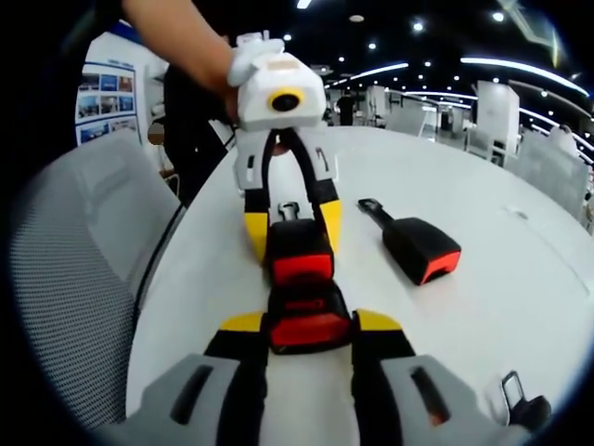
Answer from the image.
Can you tell how far the point at (212, 207) is from the camera? Measure in centimeters. Number only. -> 30.0
Report the depth value at the point at (427, 298). Measure in centimeters. Number only. -> 12.7
What's the additional depth of the point at (202, 195) compared with the point at (262, 313)? Measure in centimeters. Number only. -> 25.2
Depth ordering question: the point at (201, 203) in front of the point at (240, 285) relative to the camera? -> no
Judging from the image, how far is the point at (427, 298) from the point at (202, 195)? Measure in centimeters. Number only. -> 39.9
What's the camera depth reading for the point at (238, 364)? Measure in centimeters. Number only. -> 5.5
